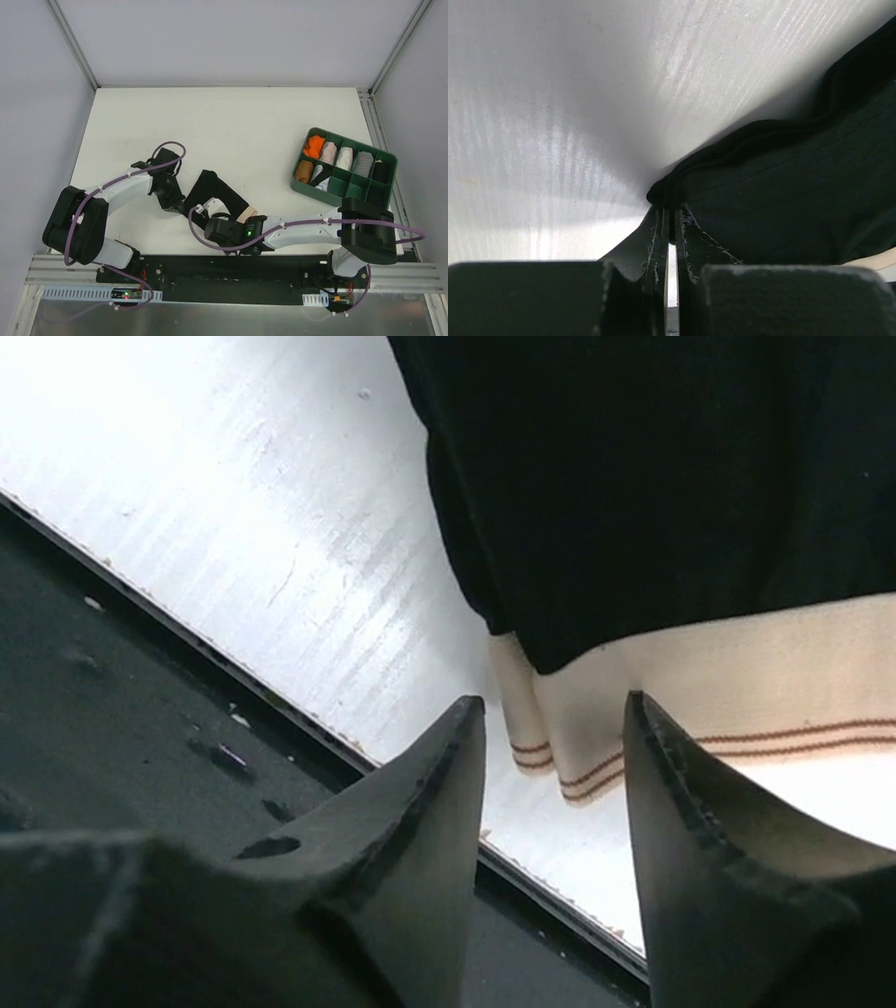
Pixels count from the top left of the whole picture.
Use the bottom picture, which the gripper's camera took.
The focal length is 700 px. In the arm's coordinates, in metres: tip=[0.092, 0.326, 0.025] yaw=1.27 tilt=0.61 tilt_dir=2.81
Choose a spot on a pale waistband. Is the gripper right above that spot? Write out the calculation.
Pale waistband: pixel (879, 658)
Going straight down, the gripper lands at: (543, 697)
Gap right in the image ≈ 0.072 m
Gap up in the image ≈ 0.009 m
Image right, in the arm's axes = (cos(yaw), sin(yaw)) = (cos(1.27), sin(1.27)) = (0.296, 0.955)
Image up, in the arm's axes = (-sin(yaw), cos(yaw)) = (-0.955, 0.296)
Move = gap right * image right + gap up * image up = 0.072 * (0.296, 0.955) + 0.009 * (-0.955, 0.296) = (0.013, 0.071) m
Target = tip + move = (0.092, 0.326) + (0.013, 0.071) = (0.105, 0.397) m
Distance to move = sqrt(0.013^2 + 0.071^2) = 0.072 m
Lined up (within 0.02 m)? 0.072 >= 0.02, so no
